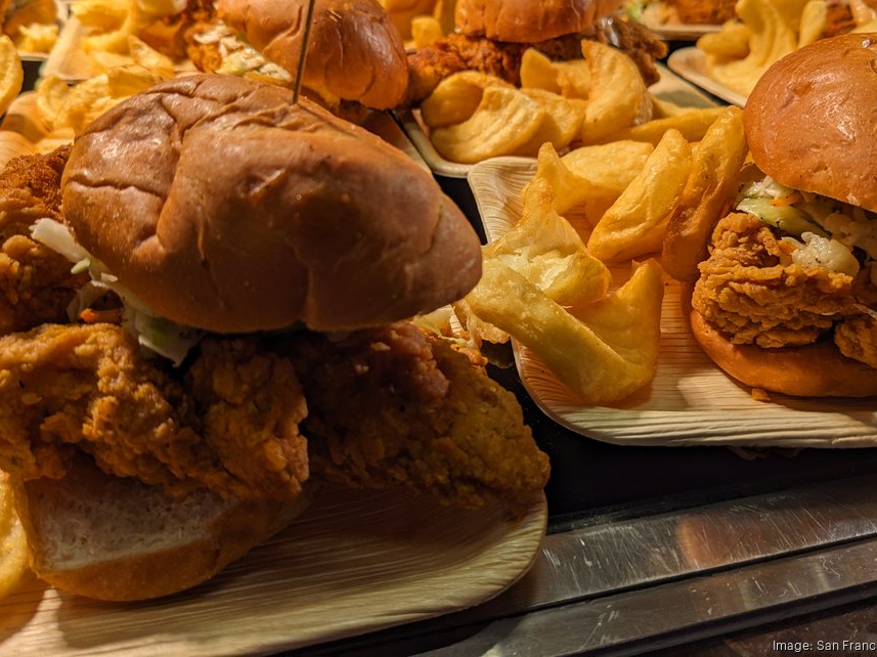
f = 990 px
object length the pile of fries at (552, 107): 0.141 m
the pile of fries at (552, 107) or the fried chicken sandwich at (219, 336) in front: the fried chicken sandwich
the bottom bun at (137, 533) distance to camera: 0.256 m
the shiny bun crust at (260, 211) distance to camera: 0.228 m
